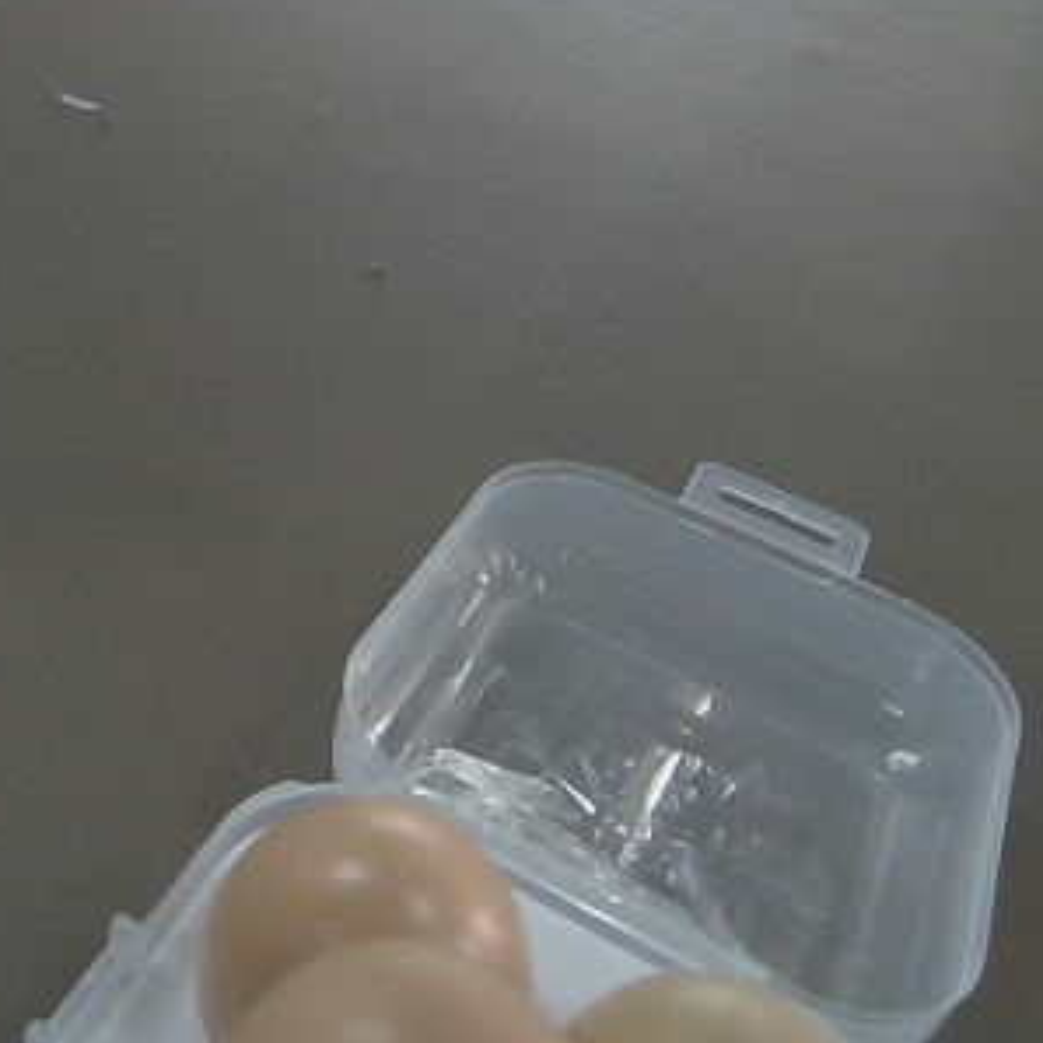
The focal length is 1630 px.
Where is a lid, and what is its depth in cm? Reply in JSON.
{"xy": [726, 747], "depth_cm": 30.0}
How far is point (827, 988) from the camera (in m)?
0.261
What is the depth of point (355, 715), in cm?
25.7
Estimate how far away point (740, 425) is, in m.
0.386
